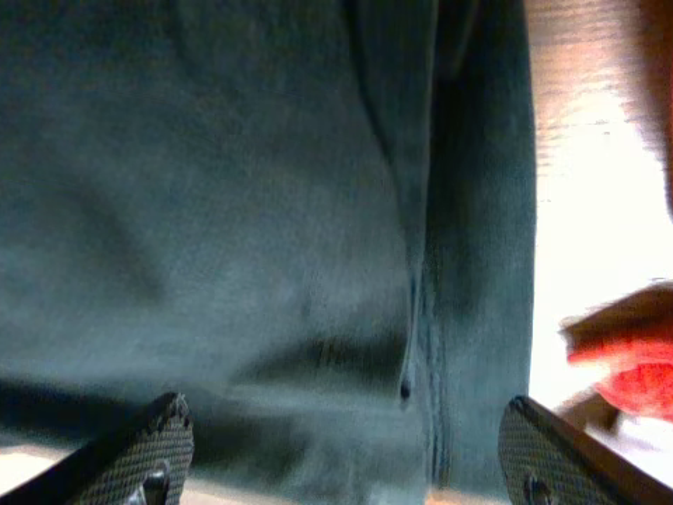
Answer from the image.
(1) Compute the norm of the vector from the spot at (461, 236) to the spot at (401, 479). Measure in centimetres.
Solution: Approximately 9.1cm.
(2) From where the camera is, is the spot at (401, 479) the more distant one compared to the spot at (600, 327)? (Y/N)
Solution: Y
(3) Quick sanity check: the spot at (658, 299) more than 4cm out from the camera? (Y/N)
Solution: Y
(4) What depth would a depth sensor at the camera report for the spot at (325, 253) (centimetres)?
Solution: About 9.6cm from the camera.
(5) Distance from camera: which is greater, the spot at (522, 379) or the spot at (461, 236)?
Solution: The spot at (522, 379), by depth.
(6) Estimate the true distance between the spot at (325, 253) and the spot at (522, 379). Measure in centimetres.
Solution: approx 6.1cm
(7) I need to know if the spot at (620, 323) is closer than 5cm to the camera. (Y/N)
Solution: N
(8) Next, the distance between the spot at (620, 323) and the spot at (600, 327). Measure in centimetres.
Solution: Around 0.4cm, point to point.
